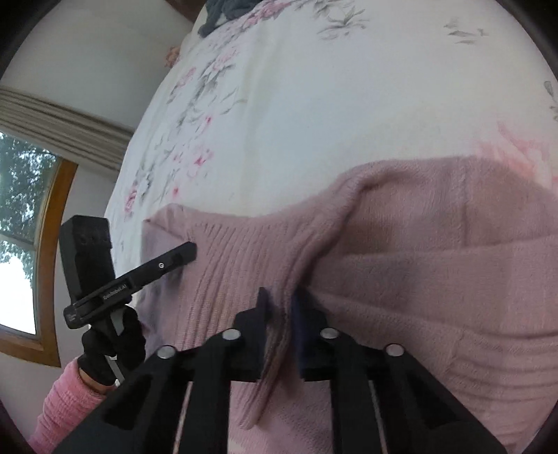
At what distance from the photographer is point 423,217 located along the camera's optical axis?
0.280 ft

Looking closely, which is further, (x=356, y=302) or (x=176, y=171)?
(x=176, y=171)

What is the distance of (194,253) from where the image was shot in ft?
0.63

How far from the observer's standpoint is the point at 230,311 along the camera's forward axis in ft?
0.49

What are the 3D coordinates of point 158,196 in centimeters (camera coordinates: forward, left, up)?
(34.1, 22.1, 7.5)

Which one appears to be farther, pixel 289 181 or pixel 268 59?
pixel 268 59

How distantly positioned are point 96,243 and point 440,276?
29.9 cm

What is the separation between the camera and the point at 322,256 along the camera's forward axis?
0.12m

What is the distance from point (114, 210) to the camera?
24.00 inches

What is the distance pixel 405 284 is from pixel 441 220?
34mm

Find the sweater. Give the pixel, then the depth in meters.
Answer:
[436, 244], 0.078 meters

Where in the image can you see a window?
[21, 244]

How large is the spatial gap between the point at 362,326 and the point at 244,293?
0.08 meters

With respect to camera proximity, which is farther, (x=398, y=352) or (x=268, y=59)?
(x=268, y=59)

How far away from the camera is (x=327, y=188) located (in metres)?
0.13

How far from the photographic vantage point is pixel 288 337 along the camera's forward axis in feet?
0.38

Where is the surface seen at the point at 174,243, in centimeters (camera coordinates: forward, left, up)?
(22.8, 12.2, -0.7)

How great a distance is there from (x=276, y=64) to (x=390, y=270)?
0.28m

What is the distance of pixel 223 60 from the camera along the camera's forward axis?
34.2cm
